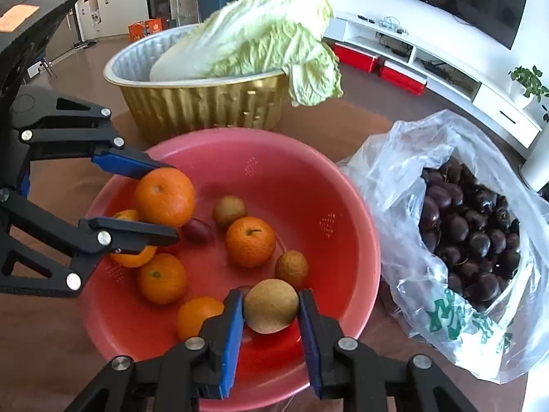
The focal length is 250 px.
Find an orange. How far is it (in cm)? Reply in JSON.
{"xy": [249, 236], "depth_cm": 17.5}
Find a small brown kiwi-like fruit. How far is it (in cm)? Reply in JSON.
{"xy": [229, 209], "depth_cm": 19.3}
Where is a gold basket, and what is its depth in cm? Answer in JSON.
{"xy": [165, 111], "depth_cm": 20.1}
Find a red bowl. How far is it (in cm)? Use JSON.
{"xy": [288, 185], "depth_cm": 19.6}
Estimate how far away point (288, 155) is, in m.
0.19
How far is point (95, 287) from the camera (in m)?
0.12
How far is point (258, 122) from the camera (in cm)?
25.2
